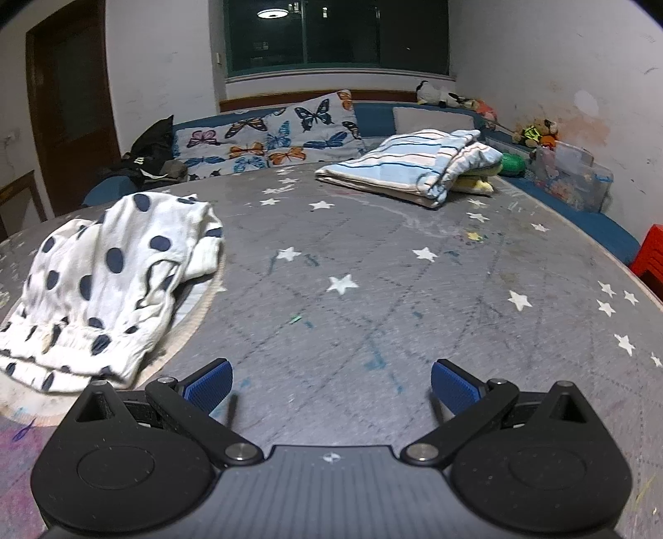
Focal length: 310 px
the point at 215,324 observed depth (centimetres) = 21
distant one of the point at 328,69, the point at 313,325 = point at 328,69
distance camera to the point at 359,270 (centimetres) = 25
